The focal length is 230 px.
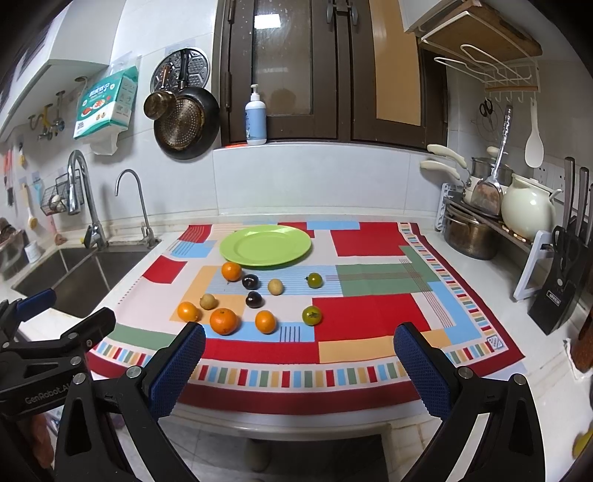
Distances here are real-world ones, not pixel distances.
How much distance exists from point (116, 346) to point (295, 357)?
0.29 meters

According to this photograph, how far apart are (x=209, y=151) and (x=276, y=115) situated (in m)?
0.23

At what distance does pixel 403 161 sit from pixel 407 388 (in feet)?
1.98

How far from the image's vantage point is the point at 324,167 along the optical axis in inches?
24.03

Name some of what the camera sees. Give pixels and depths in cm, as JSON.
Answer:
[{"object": "pump bottle", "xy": [255, 118], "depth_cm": 54.4}, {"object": "hanging pan", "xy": [186, 124], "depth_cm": 49.6}]

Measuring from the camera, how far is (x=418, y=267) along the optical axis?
469 millimetres

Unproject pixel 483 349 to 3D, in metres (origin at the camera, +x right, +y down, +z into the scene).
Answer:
(0.289, 0.148, 0.249)

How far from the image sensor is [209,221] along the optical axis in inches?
26.39

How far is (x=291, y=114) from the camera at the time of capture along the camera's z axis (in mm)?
598

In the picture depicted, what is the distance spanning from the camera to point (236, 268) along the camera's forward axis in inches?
16.49

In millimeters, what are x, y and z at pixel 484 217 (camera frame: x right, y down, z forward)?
(465, -95, 430)

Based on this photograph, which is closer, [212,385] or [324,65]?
[212,385]

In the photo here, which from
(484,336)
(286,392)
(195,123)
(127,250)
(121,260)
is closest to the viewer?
(286,392)

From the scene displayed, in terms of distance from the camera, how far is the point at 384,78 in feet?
1.73

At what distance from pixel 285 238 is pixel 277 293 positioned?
0.740 ft

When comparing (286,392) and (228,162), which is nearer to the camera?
(286,392)

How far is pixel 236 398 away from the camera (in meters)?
0.22

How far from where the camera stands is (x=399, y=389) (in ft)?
0.72
